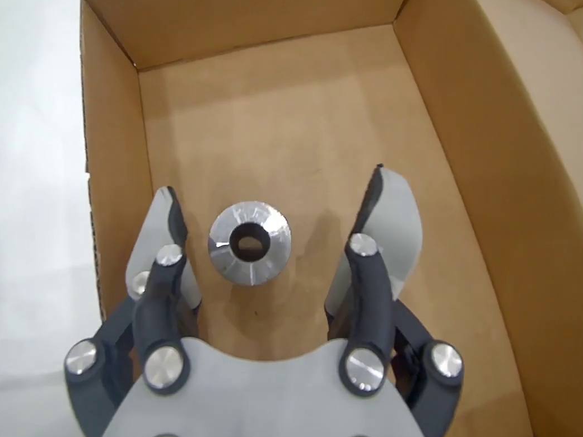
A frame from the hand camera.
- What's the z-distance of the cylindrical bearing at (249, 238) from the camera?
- 12.5 centimeters or so.
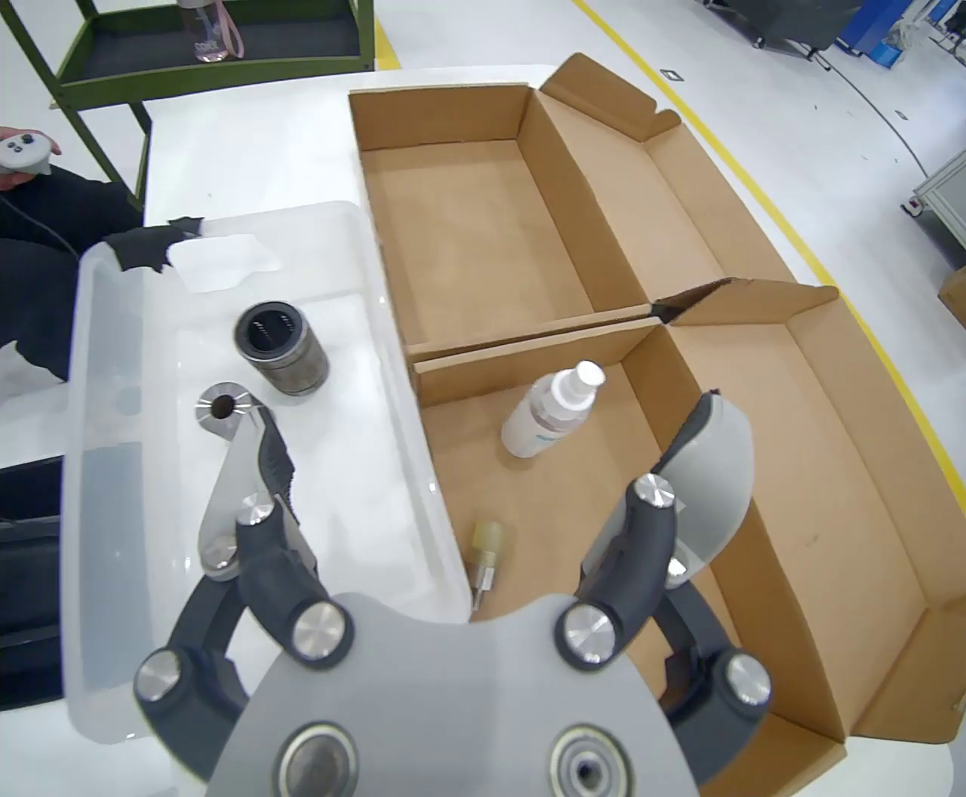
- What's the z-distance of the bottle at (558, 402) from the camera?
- 20.7 centimeters or so.
